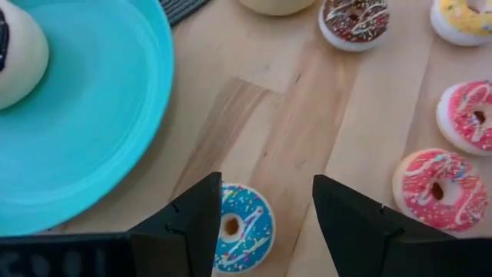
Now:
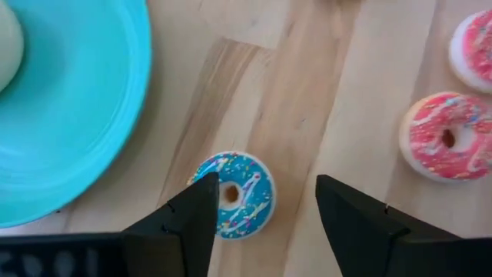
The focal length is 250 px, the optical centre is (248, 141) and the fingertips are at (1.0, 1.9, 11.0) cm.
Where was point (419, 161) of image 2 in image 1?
[411, 210]
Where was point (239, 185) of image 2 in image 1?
[240, 218]
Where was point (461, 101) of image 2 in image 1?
[449, 157]
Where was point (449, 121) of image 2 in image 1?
[438, 175]
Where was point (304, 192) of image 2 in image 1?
[302, 231]
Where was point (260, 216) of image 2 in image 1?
[259, 251]
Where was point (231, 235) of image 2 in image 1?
[229, 269]
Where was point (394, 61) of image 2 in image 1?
[389, 117]
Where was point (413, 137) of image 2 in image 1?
[406, 186]
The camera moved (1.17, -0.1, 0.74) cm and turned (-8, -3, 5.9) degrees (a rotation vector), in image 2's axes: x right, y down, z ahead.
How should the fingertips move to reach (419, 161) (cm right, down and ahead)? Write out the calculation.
Match in image 1: (411, 210)
Lens distortion: small
Corrected for the turn = (411, 210) rotated by (8, 3, -5.9) degrees = (431, 158)
Parallax in x = 431 - 419 = 12 px
Pixels from centre = 431 - 248 = 183 px
Depth = (focal length * move right - pixels from centre * move ahead) / parallax = (250 * 1.17 - 183 * 0.74) / 12 = (292.5 - 135.42) / 12 = 157.08 / 12 = 13.1 cm
Right of the camera = (x - centre x) * depth / focal length = (419 - 248) * 13.1 / 250 = 9.0 cm
Down from the camera = (y - centre y) * depth / focal length = (161 - 141) * 13.1 / 250 = 1.0 cm
Offset = (right, down, depth) - fingertips = (9.0, 1.0, 13.1) - (1.0, 1.9, 11.0) = (8.0, -0.9, 2.1) cm
Between the fingers? no
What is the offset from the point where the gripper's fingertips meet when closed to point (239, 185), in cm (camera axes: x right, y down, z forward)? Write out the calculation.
Match in image 1: (240, 218)
Lens distortion: small
Corrected for the turn = (240, 218) rotated by (8, 3, -5.9) degrees = (259, 181)
Parallax in x = 259 - 239 = 20 px
Pixels from centre = 259 - 248 = 11 px
Depth = (focal length * move right - pixels from centre * move ahead) / parallax = (250 * 1.17 - 11 * 0.74) / 20 = (292.5 - 8.14) / 20 = 284.36 / 20 = 14.2 cm
Right of the camera = (x - centre x) * depth / focal length = (239 - 248) * 14.2 / 250 = -0.5 cm
Down from the camera = (y - centre y) * depth / focal length = (185 - 141) * 14.2 / 250 = 2.5 cm
Offset = (right, down, depth) - fingertips = (-0.5, 2.5, 14.2) - (1.0, 1.9, 11.0) = (-1.5, 0.6, 3.2) cm
Between the fingers? no
